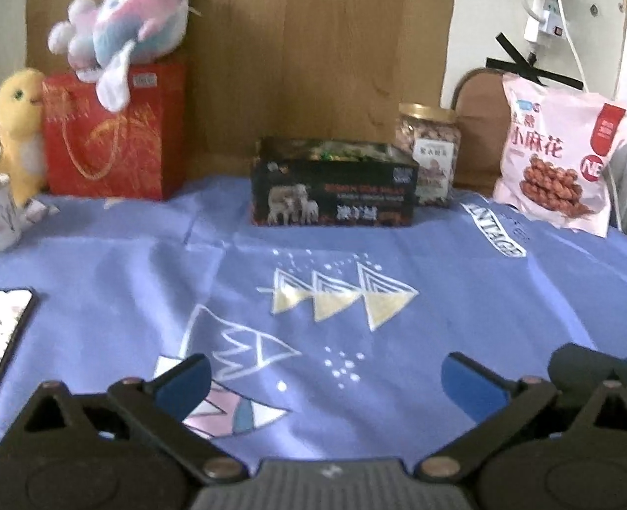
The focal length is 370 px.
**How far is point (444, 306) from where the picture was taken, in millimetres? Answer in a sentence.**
Point (444, 306) lies at roughly 321 millimetres from the camera.

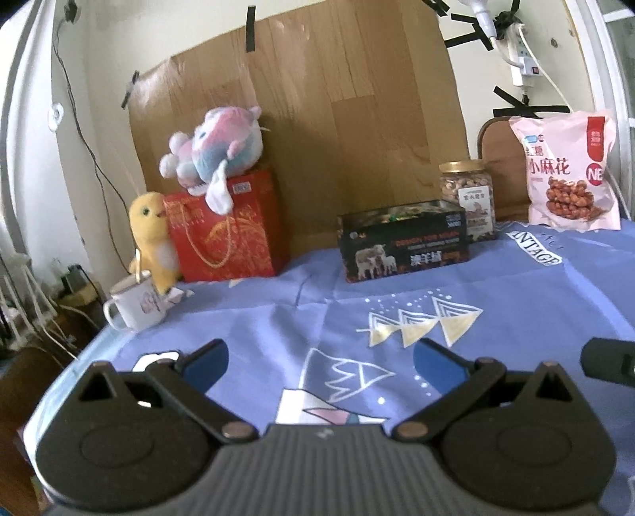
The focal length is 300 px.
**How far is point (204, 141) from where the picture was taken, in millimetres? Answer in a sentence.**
Point (204, 141) lies at roughly 444 millimetres from the camera.

